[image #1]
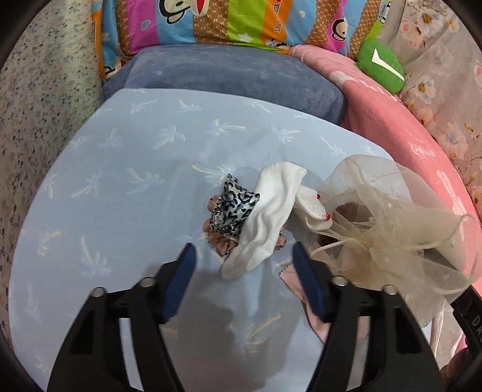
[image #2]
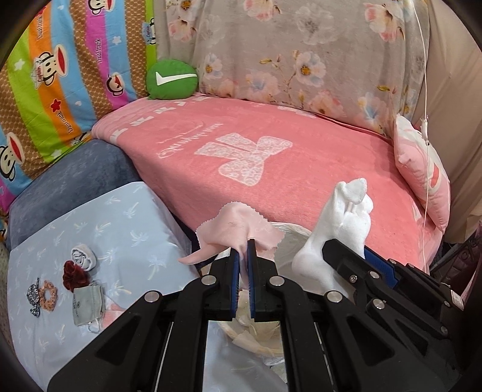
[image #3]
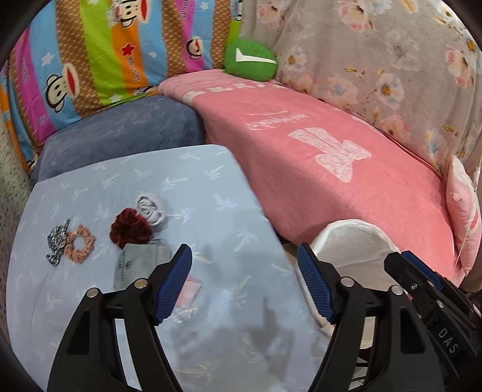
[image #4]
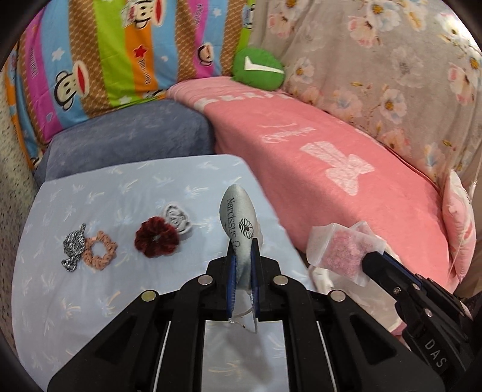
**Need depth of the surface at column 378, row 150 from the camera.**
Approx. 68.4 cm

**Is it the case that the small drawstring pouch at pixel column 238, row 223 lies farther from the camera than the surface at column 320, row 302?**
Yes

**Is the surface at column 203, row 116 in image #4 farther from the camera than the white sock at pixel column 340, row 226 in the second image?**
Yes

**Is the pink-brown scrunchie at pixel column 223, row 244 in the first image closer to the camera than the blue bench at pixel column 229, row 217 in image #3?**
Yes

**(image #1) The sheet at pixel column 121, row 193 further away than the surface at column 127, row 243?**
Yes

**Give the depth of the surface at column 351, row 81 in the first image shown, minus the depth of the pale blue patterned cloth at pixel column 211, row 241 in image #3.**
20.2 cm

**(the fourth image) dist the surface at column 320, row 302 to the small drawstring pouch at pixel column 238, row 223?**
Approx. 6.7 cm

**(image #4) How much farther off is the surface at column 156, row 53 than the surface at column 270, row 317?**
Approx. 54.5 cm

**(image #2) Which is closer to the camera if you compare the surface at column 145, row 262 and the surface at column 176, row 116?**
The surface at column 145, row 262

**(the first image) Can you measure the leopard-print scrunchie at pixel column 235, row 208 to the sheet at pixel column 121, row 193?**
Approx. 13.7 cm

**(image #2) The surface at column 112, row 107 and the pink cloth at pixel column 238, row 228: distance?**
Approx. 114.2 cm

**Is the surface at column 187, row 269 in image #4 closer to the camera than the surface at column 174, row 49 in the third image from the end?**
Yes

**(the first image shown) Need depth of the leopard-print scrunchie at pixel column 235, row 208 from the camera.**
Approx. 13.0 cm

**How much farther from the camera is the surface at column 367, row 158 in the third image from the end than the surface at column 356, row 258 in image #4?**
41.9 cm

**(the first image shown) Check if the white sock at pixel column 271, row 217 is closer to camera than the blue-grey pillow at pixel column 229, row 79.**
Yes

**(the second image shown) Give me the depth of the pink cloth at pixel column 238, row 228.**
Approx. 12.7 cm

